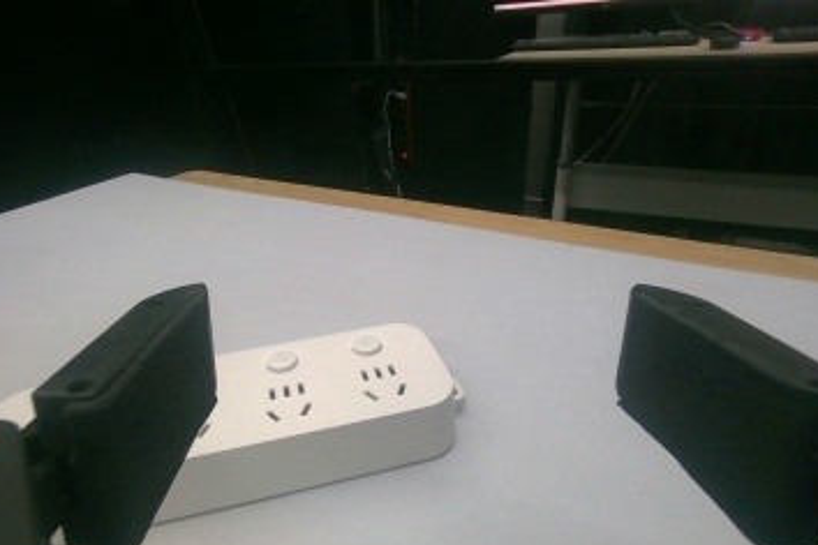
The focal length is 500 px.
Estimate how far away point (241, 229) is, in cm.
49.9
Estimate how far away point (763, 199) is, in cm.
144.3
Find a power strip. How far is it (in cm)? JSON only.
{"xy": [338, 402], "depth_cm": 21.7}
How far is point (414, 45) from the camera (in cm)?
207.0
